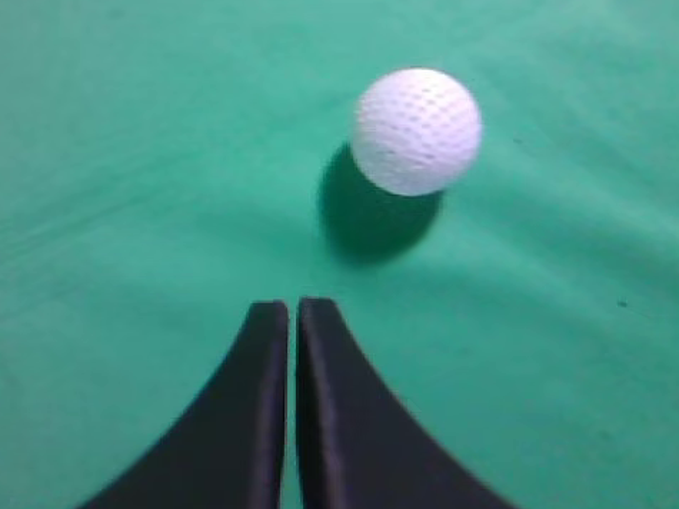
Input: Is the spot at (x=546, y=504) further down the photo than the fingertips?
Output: Yes.
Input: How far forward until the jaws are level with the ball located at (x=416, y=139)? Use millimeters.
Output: About 91 millimeters along the axis.
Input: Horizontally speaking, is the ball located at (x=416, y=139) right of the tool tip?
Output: Yes.
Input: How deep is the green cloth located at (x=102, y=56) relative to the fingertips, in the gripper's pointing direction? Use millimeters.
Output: 147 millimeters more.
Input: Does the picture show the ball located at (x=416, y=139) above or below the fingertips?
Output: The ball located at (x=416, y=139) appears above the fingertips in the picture.
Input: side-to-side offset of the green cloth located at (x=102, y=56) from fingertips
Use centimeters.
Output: My estimate is 6.9 centimeters left.
